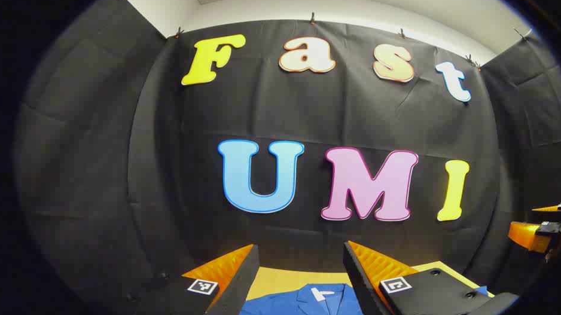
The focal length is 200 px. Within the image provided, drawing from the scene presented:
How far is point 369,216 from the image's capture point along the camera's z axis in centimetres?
62.9

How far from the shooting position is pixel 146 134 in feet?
2.34

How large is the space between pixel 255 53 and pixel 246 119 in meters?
0.35

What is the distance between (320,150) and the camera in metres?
0.66

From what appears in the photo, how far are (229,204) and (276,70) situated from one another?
24.31 inches

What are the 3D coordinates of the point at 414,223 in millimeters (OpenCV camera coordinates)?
(527, 301, 583)

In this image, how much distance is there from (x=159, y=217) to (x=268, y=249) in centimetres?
50.7

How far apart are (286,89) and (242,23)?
1.788 ft

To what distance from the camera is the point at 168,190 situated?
0.73 meters

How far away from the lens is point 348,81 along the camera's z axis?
651mm

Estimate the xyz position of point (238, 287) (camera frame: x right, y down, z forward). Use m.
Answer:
(-0.027, 0.085, 0.086)

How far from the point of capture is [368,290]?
6.4 cm

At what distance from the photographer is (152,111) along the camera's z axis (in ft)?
2.40

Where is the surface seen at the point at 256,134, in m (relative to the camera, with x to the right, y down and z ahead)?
(-0.089, -0.094, 0.688)

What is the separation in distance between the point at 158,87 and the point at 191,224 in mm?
745

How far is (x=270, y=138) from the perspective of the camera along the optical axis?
0.68 meters

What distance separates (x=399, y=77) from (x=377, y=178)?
49.0 cm

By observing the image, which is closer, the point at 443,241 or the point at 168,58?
the point at 443,241

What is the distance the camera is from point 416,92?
1.941 ft
